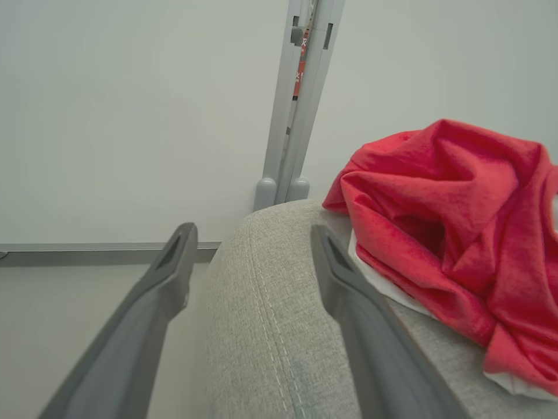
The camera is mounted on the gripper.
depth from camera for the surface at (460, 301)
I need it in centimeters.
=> From the lens, the surface at (460, 301) is about 15.2 centimetres away.
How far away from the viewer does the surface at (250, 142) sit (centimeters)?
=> The camera depth at the surface at (250, 142) is 54.9 centimetres.
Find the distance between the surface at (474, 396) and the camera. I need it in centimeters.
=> The camera is separated from the surface at (474, 396) by 13.5 centimetres.
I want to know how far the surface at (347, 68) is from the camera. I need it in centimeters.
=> From where the picture was taken, the surface at (347, 68) is about 52.0 centimetres away.
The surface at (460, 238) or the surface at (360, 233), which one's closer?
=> Comparing the surface at (360, 233) and the surface at (460, 238), the smaller distance from the camera belongs to the surface at (460, 238).
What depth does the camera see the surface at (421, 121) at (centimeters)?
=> The estimated depth of the surface at (421, 121) from the camera is 58.7 centimetres.
